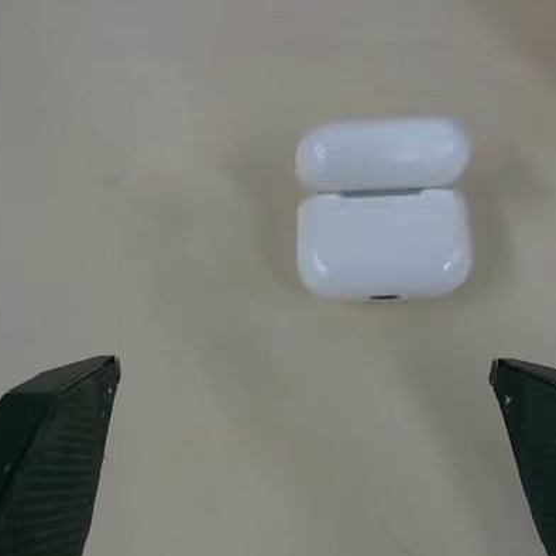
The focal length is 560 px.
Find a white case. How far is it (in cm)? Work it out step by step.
Pixel: (380, 249)
Endpoints: (297, 250), (471, 243)
Apparent size = sqrt((471 - 297)**2 + (250 - 243)**2) = 174 px
True size ~ 5.2 cm
Distance = focal length * true size / apparent size = 560 * 5.2 / 174 = 16.7 cm
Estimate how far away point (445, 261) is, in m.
0.16
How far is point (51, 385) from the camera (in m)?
0.08
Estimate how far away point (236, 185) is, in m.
0.20
